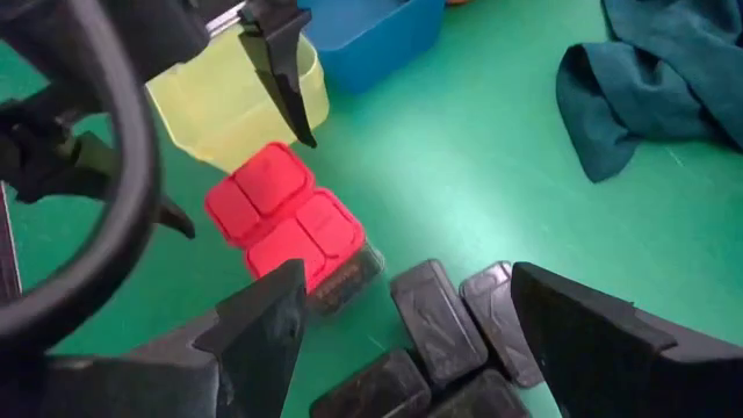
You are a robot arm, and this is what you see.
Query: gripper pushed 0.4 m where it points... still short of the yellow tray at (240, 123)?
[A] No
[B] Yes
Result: [A] No
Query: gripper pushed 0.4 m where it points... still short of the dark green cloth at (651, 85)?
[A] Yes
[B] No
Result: [B] No
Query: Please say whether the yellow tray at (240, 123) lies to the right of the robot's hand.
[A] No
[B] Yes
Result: [A] No
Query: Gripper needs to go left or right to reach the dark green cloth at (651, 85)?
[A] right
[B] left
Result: [A] right
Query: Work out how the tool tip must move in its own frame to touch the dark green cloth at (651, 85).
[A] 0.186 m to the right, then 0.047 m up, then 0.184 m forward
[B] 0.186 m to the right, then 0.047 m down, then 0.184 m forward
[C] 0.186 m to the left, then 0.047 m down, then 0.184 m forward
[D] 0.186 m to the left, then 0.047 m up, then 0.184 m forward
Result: [A] 0.186 m to the right, then 0.047 m up, then 0.184 m forward
